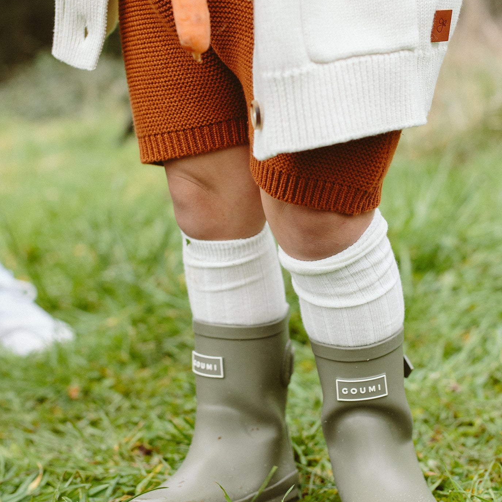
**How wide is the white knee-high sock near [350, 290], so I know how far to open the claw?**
About 0.095 m

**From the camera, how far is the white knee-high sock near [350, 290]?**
About 0.730 m

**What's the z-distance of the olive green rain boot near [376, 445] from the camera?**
About 0.756 m

